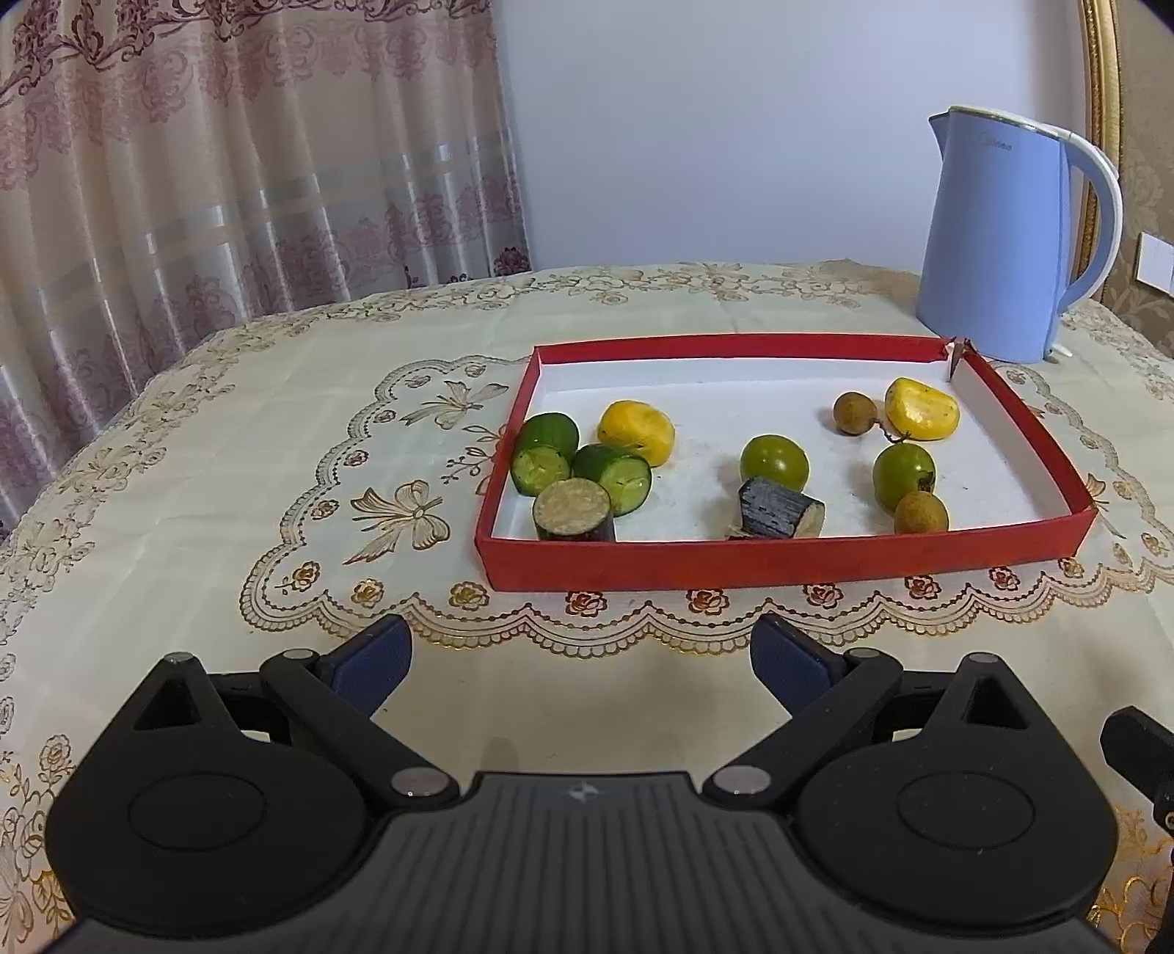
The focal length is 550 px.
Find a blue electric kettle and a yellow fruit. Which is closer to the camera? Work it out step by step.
Blue electric kettle: pixel (996, 286), depth ≈ 35.9 cm
Yellow fruit: pixel (629, 425), depth ≈ 28.9 cm
Compare the depths: 28.9 < 35.9
Answer: yellow fruit
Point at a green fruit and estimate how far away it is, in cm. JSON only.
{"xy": [776, 459], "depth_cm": 24.8}
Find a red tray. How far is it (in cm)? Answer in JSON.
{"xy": [1000, 435], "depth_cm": 28.1}
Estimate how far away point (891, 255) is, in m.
1.007
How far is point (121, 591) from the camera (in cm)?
25.5
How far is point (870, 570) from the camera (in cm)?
21.7
